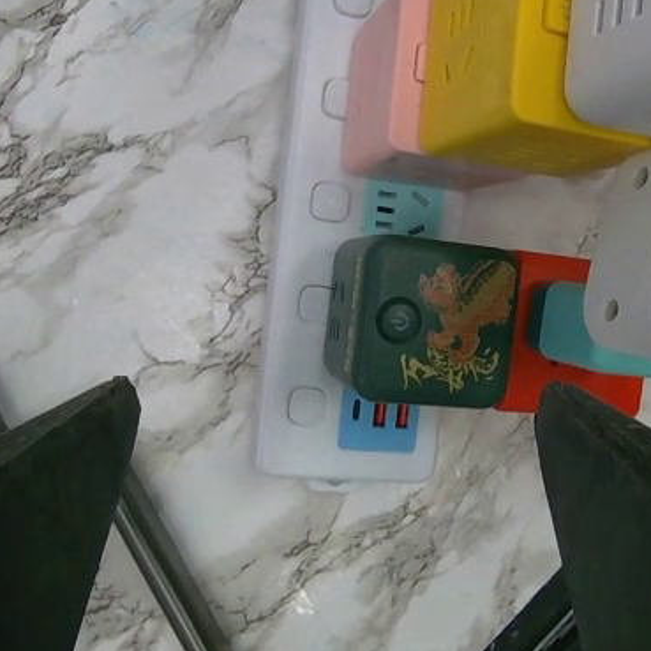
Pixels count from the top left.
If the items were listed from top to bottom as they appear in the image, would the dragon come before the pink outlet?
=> no
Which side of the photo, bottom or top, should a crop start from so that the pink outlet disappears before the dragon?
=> top
